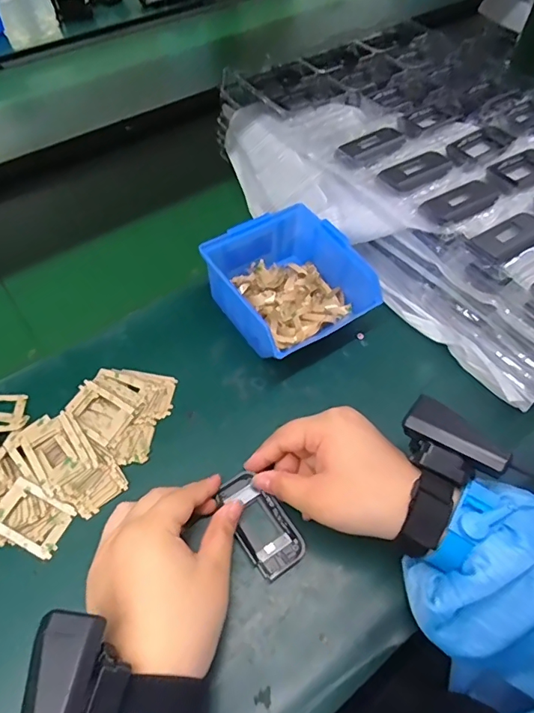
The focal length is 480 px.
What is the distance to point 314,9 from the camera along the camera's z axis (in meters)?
1.068

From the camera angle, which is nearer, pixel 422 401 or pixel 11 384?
pixel 422 401

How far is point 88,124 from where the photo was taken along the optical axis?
104.8cm

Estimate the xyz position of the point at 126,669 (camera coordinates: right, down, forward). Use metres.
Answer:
(-0.073, 0.162, 0.249)

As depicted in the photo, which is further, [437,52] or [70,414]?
[437,52]

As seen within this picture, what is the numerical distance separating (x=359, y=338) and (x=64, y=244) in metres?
0.519

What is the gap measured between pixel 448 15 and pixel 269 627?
0.923 m

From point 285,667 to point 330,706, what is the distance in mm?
34

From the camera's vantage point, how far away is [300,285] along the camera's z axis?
46.3cm

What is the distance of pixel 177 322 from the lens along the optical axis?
46.8 centimetres

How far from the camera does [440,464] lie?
1.052 ft

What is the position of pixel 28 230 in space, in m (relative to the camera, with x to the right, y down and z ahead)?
(-0.368, -0.194, 0.723)

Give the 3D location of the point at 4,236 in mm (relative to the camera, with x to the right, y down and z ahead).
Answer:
(-399, -182, 715)

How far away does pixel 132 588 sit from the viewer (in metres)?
0.273

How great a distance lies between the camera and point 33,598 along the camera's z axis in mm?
336

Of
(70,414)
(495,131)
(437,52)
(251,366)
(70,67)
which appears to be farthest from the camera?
(70,67)

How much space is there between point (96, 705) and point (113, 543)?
0.272ft

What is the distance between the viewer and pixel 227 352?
0.455m

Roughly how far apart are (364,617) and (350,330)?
9.58 inches

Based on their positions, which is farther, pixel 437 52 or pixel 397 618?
pixel 437 52

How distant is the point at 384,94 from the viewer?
57.4 centimetres

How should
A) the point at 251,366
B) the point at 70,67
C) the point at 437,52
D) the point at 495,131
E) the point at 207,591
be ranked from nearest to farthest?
the point at 207,591 < the point at 251,366 < the point at 495,131 < the point at 437,52 < the point at 70,67

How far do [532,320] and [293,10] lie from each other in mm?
984
